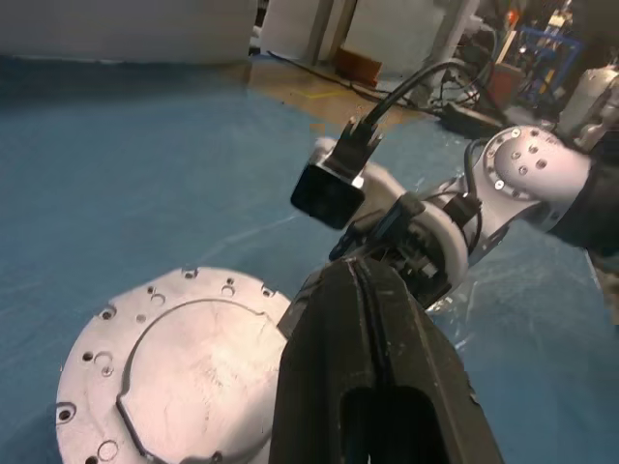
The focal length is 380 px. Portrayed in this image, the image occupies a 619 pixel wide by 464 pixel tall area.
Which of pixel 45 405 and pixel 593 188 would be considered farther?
pixel 593 188

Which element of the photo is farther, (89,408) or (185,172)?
(185,172)

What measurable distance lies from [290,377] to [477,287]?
289mm

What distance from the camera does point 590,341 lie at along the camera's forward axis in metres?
0.294

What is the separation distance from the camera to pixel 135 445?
11.6 centimetres

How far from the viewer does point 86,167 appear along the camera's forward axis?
1.021ft

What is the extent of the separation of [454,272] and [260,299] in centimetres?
10.3

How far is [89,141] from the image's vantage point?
0.351 m

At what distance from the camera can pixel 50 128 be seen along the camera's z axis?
13.85 inches

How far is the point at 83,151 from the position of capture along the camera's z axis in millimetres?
333

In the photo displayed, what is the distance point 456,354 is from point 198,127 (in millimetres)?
443

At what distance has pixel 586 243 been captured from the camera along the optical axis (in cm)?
26.7

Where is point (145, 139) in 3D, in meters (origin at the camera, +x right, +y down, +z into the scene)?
(-0.171, -0.097, 0.386)

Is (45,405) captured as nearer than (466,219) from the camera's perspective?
Yes

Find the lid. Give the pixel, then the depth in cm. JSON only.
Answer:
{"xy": [185, 366], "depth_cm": 13.2}

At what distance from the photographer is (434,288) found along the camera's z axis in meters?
0.205

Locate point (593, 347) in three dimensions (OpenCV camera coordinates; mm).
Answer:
(217, 88, 289)

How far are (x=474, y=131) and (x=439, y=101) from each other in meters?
0.130
